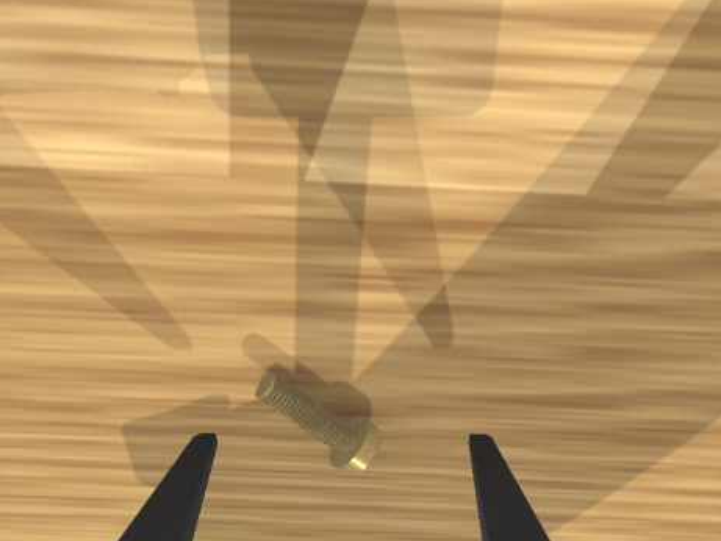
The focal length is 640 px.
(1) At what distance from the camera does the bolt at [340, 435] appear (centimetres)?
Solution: 16.8 centimetres
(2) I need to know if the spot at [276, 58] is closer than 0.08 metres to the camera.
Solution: nope
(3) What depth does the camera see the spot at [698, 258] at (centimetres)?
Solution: 14.8 centimetres
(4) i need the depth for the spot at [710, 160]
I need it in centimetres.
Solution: 13.5 centimetres
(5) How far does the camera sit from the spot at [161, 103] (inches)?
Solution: 5.2 inches
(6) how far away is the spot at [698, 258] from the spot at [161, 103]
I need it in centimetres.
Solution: 12.5 centimetres
